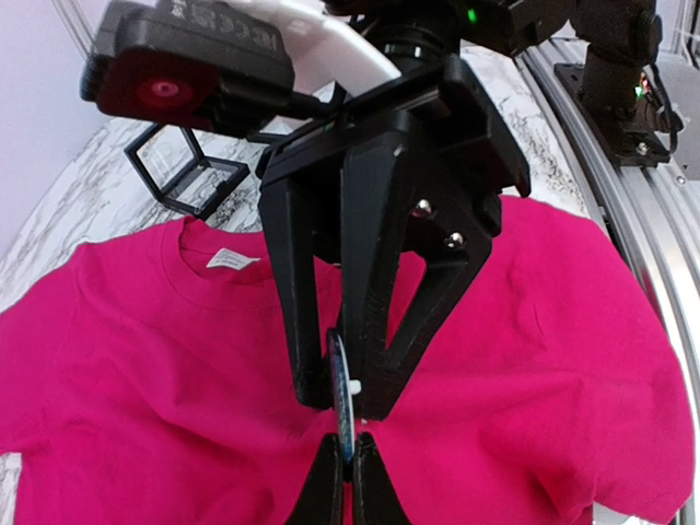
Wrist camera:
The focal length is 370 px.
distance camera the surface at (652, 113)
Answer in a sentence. The picture puts the surface at (652, 113) at a depth of 28.4 cm.
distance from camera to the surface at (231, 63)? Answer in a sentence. Along the camera's viewing axis, the surface at (231, 63) is 7.8 cm out.
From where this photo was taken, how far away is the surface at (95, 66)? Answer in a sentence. The surface at (95, 66) appears at a camera distance of 6.5 cm.
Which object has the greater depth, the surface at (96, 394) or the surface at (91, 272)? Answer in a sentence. When the surface at (96, 394) and the surface at (91, 272) are compared by camera distance, the farther is the surface at (91, 272).
